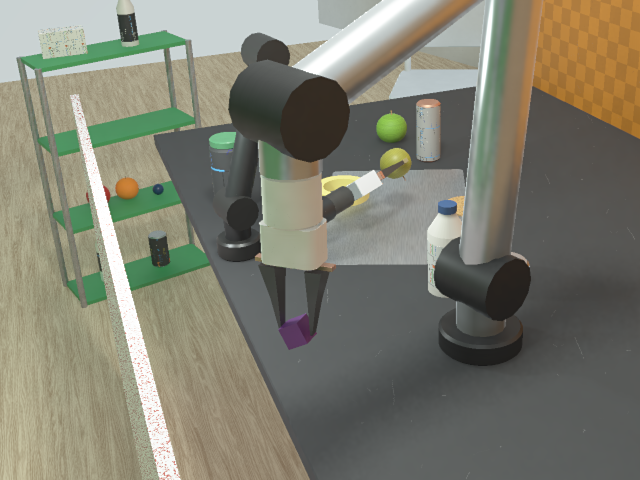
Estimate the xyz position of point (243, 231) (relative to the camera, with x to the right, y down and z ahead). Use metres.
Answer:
(-0.138, -0.015, 1.604)

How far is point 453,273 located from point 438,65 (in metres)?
4.502

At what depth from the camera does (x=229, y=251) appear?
1601 mm

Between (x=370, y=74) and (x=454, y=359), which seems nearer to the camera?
(x=370, y=74)

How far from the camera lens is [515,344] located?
127.5cm

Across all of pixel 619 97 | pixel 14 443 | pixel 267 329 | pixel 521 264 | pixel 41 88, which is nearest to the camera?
pixel 521 264

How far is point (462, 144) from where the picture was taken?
209.5 cm

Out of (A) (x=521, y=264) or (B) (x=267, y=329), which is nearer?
(A) (x=521, y=264)

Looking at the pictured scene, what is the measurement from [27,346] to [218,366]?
25.58 inches

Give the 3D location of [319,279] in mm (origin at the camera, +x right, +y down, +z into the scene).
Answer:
(-1, 46, 1030)

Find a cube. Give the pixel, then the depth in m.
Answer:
(296, 331), 1.070 m

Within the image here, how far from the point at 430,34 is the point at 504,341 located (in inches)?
18.44

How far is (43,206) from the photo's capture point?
3.877 m

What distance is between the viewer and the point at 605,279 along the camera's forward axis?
148.0cm

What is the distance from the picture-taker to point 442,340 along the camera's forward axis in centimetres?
130.0

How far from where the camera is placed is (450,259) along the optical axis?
4.157 feet

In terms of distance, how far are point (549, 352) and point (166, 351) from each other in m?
1.693

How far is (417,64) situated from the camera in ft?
18.459
